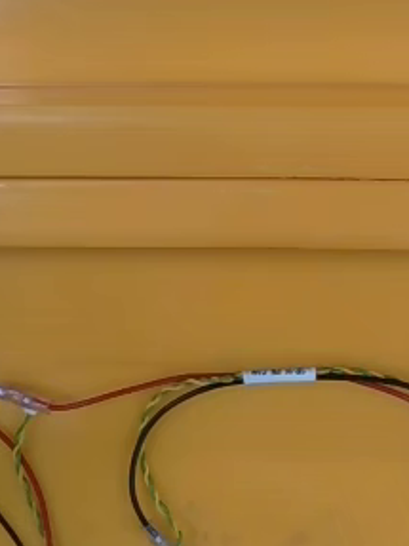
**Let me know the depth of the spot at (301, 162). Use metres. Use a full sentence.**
The range from the camera to the spot at (301, 162) is 0.164 m.

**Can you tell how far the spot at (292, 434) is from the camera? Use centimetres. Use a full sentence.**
The spot at (292, 434) has a depth from the camera of 24.7 cm.

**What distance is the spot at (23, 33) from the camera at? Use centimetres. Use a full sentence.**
Measured from the camera, the spot at (23, 33) is 23.1 cm away.

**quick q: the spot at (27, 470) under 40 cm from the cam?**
Yes

